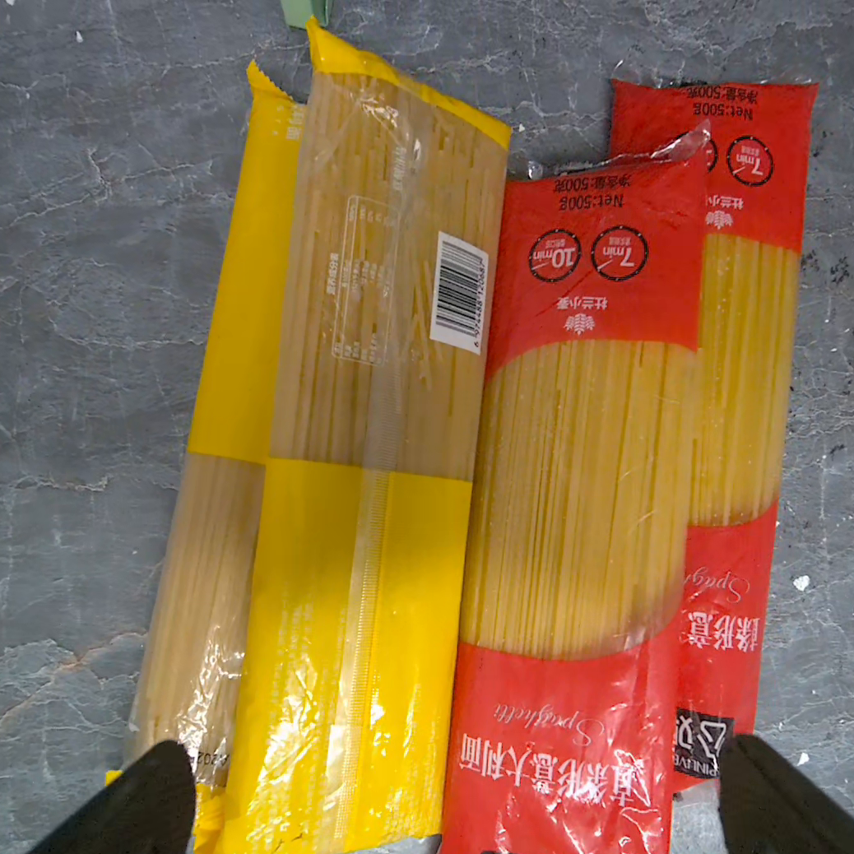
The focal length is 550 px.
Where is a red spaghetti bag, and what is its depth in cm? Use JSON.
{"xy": [758, 151], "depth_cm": 23.1}
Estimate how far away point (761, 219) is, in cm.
22.8
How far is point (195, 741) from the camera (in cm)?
19.0
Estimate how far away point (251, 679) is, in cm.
17.9
